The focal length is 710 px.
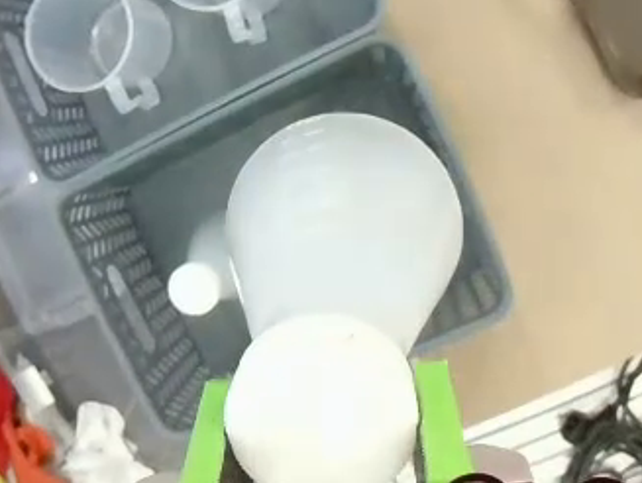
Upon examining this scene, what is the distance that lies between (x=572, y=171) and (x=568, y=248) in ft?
0.23

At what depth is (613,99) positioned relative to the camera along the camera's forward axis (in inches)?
23.10

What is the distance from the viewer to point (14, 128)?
0.53 meters

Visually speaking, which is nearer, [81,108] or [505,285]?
[505,285]

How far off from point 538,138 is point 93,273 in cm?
39.7

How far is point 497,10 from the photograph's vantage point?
587 mm

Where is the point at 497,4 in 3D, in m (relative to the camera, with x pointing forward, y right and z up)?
(0.586, 0.156, 0.204)

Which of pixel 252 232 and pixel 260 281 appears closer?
pixel 260 281

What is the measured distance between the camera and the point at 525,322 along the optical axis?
63.6 centimetres

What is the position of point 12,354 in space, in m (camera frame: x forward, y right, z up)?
(1.646, -0.761, -0.286)

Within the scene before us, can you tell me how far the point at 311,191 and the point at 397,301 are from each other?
4.9cm

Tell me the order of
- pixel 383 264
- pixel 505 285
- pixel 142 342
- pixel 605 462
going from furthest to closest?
pixel 605 462 → pixel 142 342 → pixel 505 285 → pixel 383 264

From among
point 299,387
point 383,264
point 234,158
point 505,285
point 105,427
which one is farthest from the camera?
point 105,427

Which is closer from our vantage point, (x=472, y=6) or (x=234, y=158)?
(x=472, y=6)

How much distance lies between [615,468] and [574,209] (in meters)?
0.36

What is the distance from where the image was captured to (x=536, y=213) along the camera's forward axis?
0.62m

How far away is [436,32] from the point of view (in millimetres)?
598

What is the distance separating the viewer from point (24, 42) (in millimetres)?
582

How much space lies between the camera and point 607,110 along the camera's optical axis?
1.935ft

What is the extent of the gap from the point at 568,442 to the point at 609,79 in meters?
0.41

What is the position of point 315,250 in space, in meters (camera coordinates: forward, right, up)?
(0.177, -0.001, -0.002)

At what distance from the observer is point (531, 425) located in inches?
31.20

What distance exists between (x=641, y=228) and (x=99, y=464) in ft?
4.79
